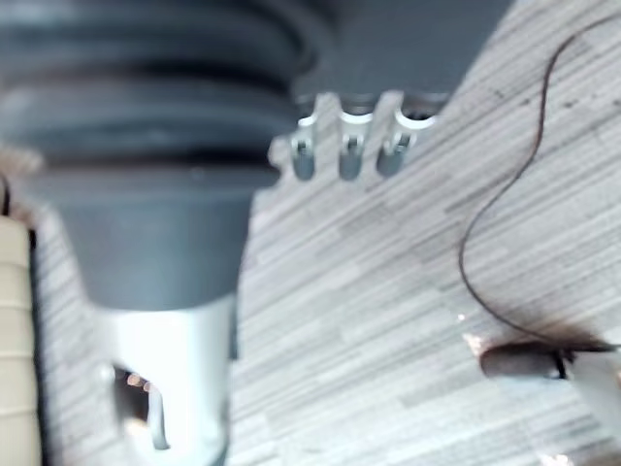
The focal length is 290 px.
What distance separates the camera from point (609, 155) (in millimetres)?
476

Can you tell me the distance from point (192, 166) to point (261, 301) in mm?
709

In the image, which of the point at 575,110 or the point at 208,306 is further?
the point at 575,110

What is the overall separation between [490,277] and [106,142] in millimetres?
611

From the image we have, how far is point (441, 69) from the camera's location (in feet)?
0.19

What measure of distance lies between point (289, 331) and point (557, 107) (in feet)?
2.28

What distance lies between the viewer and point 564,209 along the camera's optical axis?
0.50 metres

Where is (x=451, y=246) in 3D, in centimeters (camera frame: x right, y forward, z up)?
(28.9, 56.5, -0.5)

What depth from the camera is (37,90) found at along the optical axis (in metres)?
0.06

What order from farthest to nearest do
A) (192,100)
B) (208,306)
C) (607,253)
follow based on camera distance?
(607,253) > (208,306) > (192,100)

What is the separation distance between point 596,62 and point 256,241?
78.2 centimetres

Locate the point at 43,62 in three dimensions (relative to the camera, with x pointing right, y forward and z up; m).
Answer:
(-0.057, 0.062, 0.040)

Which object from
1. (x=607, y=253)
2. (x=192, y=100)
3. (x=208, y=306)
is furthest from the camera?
(x=607, y=253)

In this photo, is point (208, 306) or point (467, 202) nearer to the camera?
point (208, 306)

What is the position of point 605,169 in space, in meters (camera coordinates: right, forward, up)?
(0.507, 0.476, 0.123)

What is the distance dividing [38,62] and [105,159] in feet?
0.08

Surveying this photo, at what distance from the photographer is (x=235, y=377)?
0.73m

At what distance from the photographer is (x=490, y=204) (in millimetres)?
549

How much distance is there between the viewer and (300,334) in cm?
67.3

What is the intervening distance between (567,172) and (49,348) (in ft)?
5.27

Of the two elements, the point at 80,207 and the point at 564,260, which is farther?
the point at 564,260

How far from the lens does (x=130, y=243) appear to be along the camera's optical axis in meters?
0.06

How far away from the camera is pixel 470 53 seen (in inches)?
2.16
